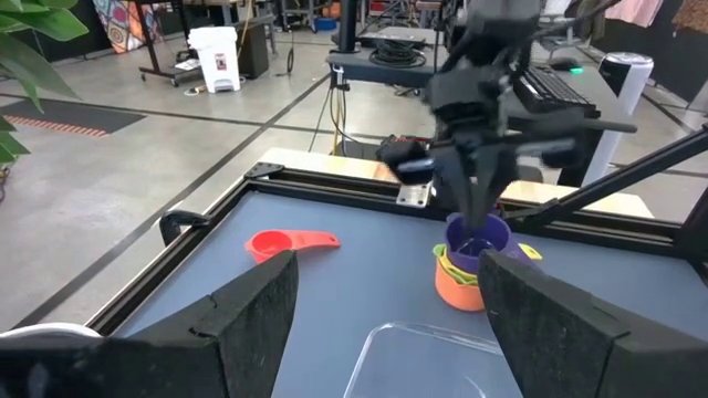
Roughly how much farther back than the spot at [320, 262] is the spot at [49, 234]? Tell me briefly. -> The spot at [49, 234] is 136 cm farther back.
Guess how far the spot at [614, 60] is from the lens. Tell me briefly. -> That's 136 cm.
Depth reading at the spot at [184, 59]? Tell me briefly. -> 439 cm from the camera.
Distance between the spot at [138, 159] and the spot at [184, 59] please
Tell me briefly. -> Roughly 240 cm.
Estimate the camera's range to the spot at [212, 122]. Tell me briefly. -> It's 316 cm away.
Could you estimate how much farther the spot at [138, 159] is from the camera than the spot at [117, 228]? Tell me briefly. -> About 65 cm.
